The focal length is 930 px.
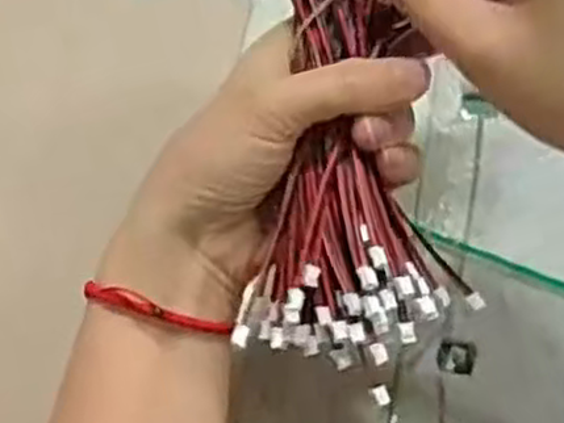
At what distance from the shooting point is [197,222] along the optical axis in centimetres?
34.1

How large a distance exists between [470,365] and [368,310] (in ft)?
0.458

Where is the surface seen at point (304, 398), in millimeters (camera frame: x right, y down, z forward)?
(10, 86, 425)

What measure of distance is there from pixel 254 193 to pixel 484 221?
0.173 meters

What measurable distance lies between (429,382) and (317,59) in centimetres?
16.6

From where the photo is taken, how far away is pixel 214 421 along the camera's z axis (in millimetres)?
354

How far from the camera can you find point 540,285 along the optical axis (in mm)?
453

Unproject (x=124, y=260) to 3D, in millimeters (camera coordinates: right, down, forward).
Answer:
(-59, 19, 345)

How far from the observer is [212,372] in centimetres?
35.4

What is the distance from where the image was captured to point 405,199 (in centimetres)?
47.9

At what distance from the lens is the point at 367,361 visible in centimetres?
43.6

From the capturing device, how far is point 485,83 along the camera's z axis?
1.036ft

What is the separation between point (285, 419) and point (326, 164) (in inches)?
5.49

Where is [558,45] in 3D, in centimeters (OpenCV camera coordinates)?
(8.6, -5.2, 30.1)

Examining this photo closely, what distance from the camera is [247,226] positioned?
35.2 cm

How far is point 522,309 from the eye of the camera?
448 millimetres

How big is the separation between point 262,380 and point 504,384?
0.111 meters

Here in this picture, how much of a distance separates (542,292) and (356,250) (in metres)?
0.163
